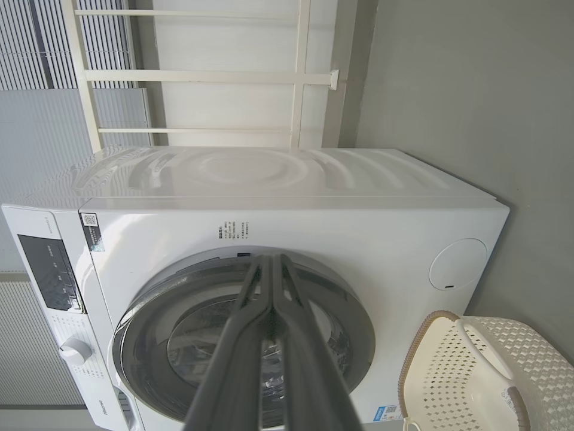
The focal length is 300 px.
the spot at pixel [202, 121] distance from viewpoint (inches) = 45
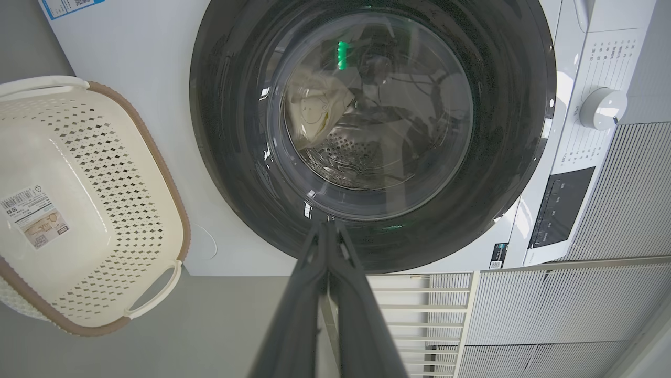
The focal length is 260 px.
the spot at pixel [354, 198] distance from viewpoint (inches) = 17
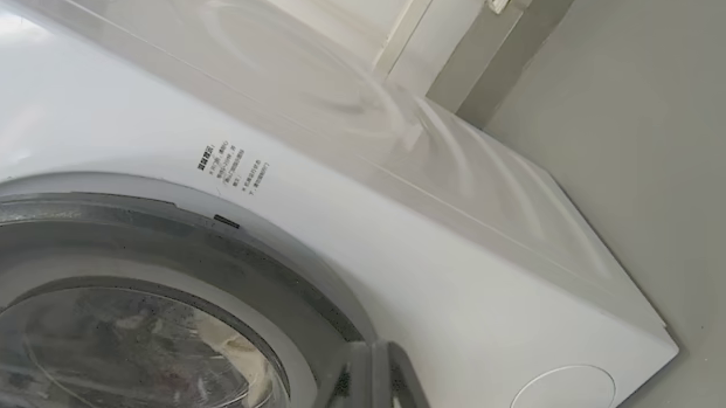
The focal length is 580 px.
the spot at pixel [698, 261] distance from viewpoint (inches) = 23
